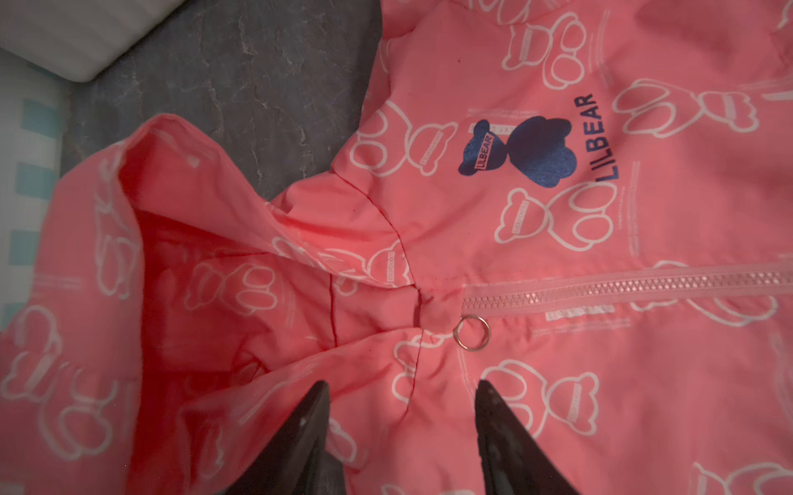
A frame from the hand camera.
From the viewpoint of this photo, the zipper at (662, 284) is 15.0 centimetres away.
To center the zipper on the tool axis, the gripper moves 14.3 centimetres right and 0.1 centimetres up.
